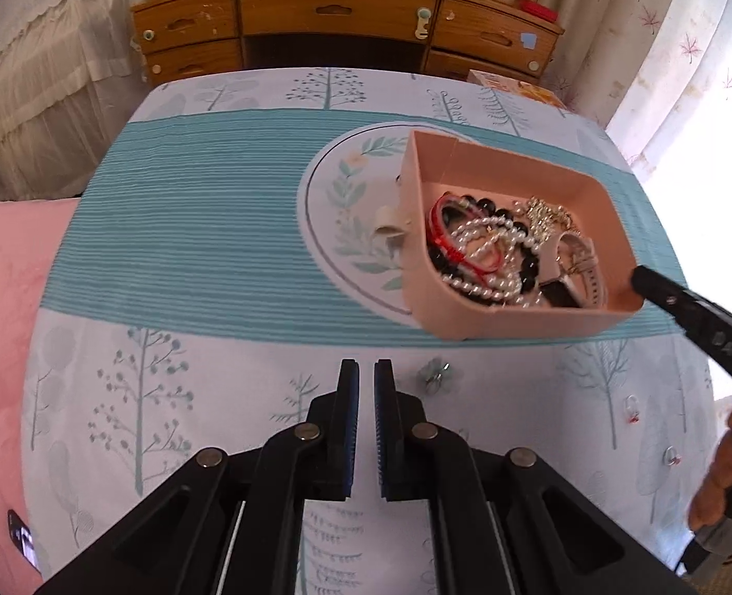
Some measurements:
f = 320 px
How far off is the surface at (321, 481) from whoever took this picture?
0.069 m
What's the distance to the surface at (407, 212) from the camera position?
0.188 m
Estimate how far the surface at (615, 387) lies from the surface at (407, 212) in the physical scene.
0.202 m
